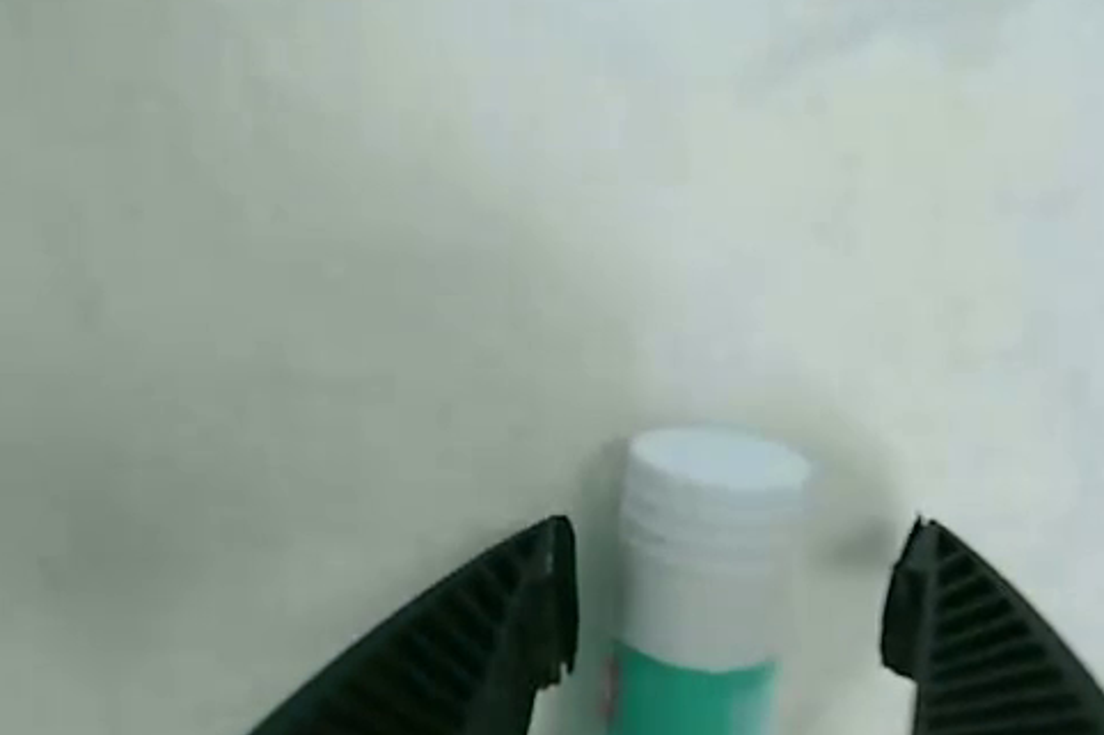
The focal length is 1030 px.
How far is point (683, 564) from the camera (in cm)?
12.1
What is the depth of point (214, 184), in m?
0.130
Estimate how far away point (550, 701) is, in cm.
14.9
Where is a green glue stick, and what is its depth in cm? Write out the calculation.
Location: (692, 658)
Opposite edges: (611, 687), (770, 705)
Size in pixels = sqrt((770 - 611)^2 + (705 - 687)^2) = 160 px
True size: about 2.0 cm
Depth = focal length * true size / size in pixels = 1030 * 2.0 / 160 = 12.9 cm
